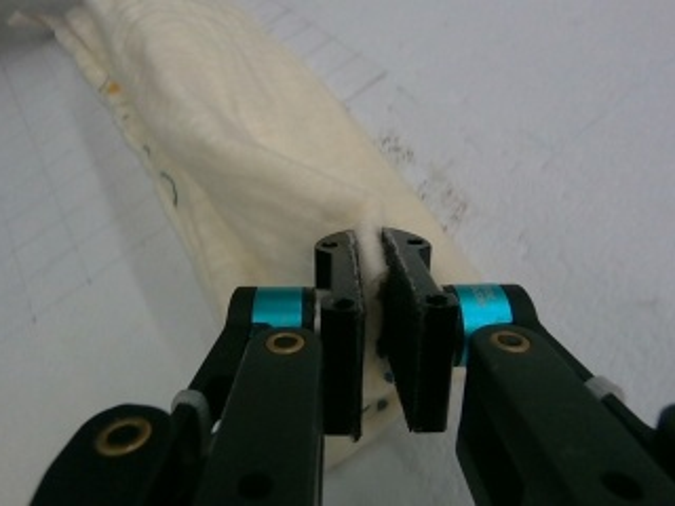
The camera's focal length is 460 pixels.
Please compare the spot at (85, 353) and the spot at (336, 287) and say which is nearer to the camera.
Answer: spot at (336, 287)
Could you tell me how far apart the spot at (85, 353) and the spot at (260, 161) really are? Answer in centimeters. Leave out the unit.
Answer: 8.7
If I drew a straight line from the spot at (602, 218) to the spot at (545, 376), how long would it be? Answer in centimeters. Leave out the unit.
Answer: 9.5
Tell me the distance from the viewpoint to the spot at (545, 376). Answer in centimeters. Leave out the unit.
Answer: 6.2
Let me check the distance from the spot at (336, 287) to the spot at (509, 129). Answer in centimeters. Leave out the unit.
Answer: 11.0
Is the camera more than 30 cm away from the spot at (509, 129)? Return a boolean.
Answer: false
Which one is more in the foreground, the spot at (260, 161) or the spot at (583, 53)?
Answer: spot at (260, 161)
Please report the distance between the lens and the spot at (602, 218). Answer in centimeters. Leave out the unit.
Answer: 13.7
